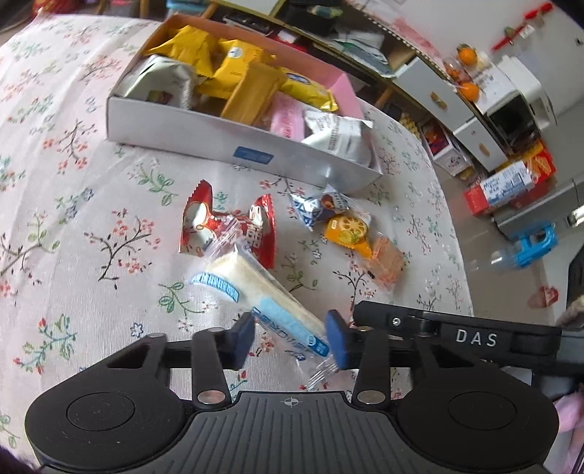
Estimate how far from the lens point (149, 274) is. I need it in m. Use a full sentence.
Along the camera's viewing axis, point (149, 274) is 0.155 meters out.
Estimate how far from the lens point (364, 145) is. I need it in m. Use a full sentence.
Along the camera's viewing axis, point (364, 145) is 0.225 meters out.
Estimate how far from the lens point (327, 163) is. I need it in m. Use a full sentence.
Along the camera's viewing axis, point (327, 163) is 0.223 meters out.
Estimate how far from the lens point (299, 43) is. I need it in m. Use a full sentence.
Along the camera's viewing axis, point (299, 43) is 0.798 meters out.
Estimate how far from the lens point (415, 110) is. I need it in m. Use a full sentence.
Along the camera's viewing axis, point (415, 110) is 1.176 meters out.
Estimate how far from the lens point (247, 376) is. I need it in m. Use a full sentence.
Along the camera's viewing axis, point (247, 376) is 0.158 meters out.
